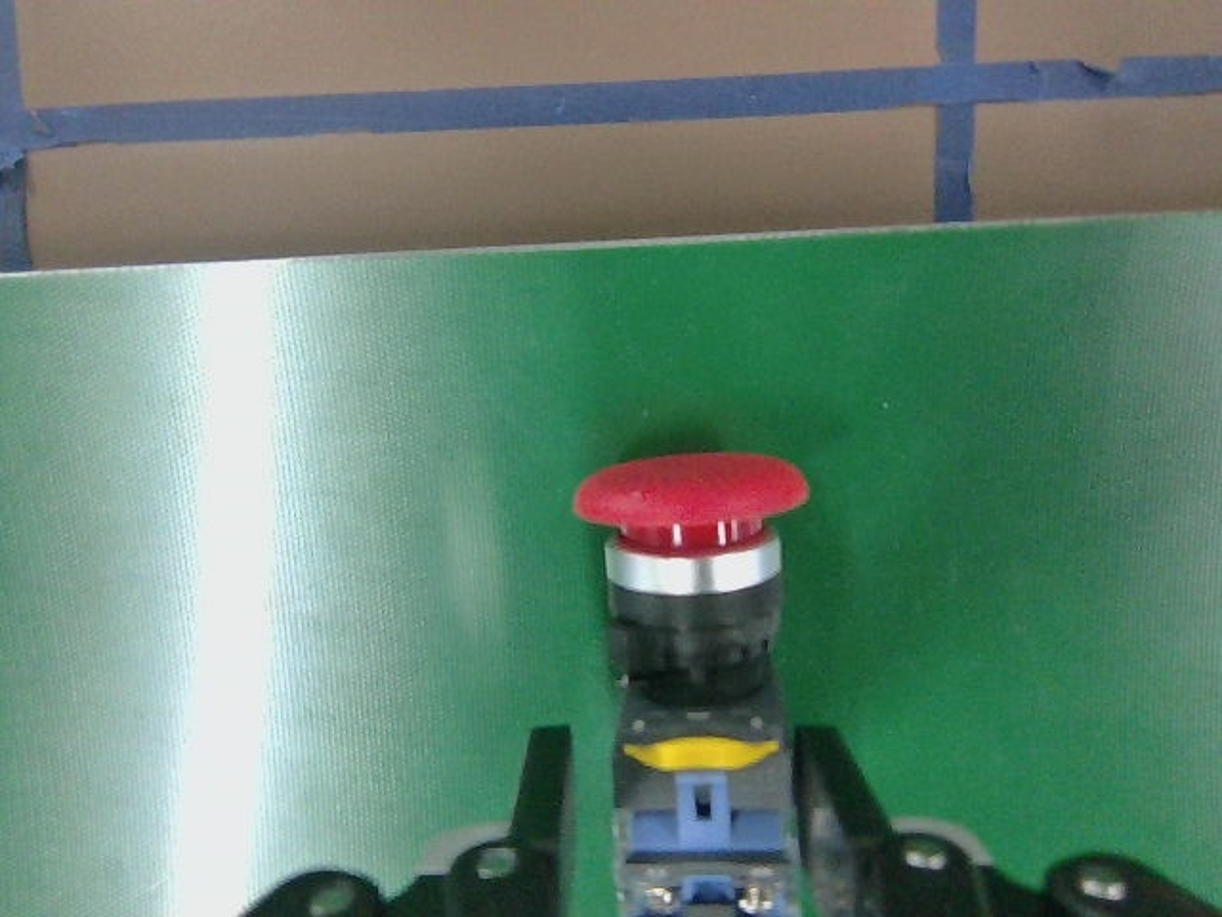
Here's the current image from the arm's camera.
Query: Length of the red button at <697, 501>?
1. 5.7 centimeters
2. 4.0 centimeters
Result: 2.
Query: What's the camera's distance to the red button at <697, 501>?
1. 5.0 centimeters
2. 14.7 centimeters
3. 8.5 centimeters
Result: 2.
